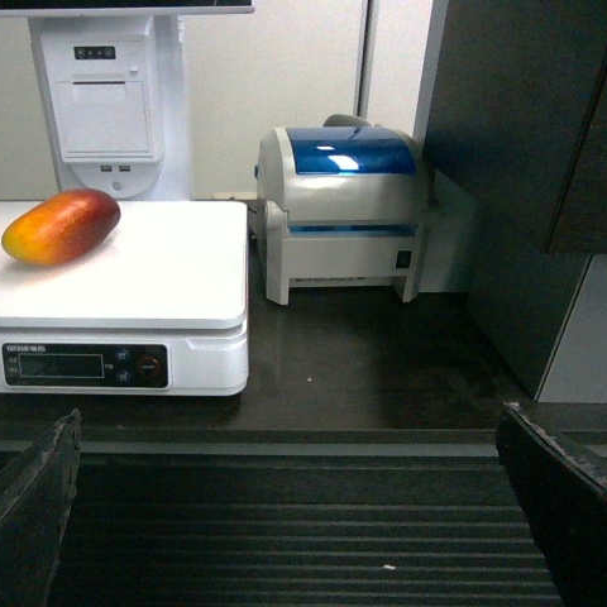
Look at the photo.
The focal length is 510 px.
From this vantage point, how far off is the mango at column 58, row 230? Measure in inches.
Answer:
17.5 in.
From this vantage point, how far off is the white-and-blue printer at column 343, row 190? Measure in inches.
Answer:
20.4 in.
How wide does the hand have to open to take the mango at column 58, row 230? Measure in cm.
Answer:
5.9 cm.
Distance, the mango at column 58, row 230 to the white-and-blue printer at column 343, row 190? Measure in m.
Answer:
0.280 m.
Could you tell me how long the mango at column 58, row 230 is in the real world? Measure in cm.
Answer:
11.3 cm.
